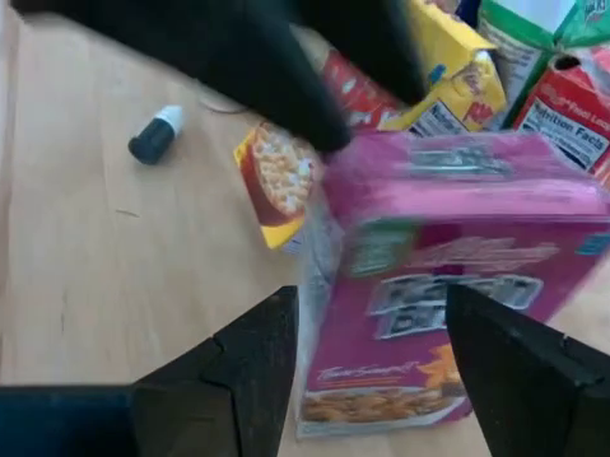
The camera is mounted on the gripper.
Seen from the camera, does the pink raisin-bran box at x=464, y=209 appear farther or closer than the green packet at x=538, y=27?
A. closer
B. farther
A

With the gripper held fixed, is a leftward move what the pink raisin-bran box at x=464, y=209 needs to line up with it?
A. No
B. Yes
B

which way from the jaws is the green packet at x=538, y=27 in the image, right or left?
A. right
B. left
A

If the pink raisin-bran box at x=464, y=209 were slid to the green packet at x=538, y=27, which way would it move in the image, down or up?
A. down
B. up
B

